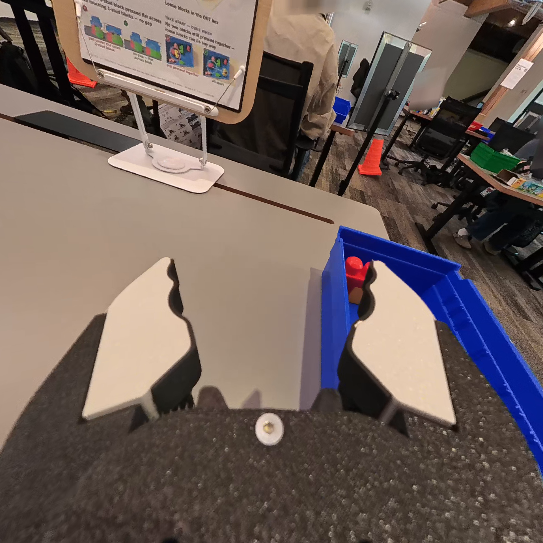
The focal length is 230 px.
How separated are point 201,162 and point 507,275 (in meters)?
2.992

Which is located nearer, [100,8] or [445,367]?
[445,367]

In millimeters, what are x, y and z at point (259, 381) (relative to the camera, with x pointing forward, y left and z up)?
(270, 14, -130)

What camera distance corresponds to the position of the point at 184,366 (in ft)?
0.222

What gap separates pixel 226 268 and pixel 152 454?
340mm

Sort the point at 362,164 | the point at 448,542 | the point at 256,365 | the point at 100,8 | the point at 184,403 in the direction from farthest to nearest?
1. the point at 362,164
2. the point at 100,8
3. the point at 256,365
4. the point at 184,403
5. the point at 448,542

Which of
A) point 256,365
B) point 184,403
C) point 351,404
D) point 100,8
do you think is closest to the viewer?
point 351,404

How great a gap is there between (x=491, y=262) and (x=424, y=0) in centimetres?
644.6

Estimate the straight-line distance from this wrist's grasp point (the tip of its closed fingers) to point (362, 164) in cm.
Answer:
396.6

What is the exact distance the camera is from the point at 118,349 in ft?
0.230

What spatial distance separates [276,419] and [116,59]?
23.59 inches

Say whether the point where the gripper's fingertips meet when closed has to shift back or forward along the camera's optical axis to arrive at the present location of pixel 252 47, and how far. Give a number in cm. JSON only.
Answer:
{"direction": "forward", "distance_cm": 24.2}

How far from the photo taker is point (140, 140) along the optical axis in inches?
24.01

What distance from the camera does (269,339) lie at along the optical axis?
1.020 ft

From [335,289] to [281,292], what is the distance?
10.0 centimetres

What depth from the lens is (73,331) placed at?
25.6cm

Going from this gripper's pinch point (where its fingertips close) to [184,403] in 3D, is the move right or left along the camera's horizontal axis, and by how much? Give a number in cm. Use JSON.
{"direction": "left", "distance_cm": 9.0}

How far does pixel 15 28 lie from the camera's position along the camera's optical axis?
12.086 feet

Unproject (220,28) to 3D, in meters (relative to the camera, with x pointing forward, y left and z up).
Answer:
(0.373, 0.084, 0.398)

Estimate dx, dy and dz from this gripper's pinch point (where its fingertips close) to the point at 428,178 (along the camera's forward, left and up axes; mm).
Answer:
(3512, -2512, 1486)

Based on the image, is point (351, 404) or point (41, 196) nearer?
point (351, 404)

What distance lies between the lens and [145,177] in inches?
19.65

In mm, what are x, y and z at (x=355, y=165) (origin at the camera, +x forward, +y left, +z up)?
(1151, -424, 538)

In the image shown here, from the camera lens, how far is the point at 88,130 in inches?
22.75

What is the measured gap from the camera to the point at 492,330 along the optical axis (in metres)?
0.293

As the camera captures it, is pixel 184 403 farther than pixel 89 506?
Yes

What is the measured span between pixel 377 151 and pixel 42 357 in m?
3.685
